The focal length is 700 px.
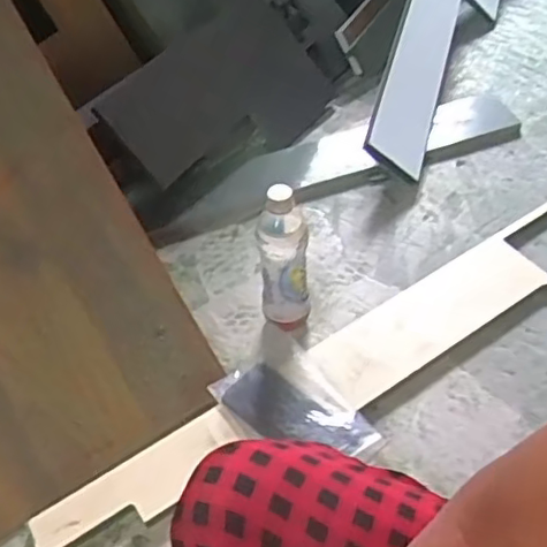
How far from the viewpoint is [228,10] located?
1.20m

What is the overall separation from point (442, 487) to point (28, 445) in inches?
18.60

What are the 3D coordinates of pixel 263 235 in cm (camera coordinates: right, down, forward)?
(-1.2, -4.6, 82.9)

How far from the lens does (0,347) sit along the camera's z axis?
824 millimetres

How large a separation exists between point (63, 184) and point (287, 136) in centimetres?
50.7

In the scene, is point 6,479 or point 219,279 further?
point 219,279

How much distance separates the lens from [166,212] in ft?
3.56

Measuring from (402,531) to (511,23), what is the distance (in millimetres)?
1247

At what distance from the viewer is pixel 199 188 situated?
44.56 inches

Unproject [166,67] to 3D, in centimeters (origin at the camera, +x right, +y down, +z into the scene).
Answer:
(-17.0, -32.8, 110.2)

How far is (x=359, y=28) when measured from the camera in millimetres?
1282

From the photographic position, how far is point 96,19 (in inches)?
48.52

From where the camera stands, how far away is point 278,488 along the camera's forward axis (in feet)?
1.44

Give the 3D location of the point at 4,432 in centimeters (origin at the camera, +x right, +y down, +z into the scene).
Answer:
(-30.7, 18.0, 81.1)

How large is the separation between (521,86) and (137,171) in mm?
727

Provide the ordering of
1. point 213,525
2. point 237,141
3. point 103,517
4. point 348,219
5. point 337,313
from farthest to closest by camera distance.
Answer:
point 237,141 → point 348,219 → point 337,313 → point 103,517 → point 213,525

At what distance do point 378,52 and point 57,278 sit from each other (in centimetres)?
77.1

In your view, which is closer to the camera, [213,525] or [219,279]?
[213,525]

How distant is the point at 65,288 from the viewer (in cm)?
84.5

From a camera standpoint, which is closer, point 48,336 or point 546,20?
point 48,336

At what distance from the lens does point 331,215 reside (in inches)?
43.00

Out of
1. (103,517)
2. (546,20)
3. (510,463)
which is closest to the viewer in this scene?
(510,463)

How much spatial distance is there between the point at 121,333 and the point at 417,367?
14.52 inches
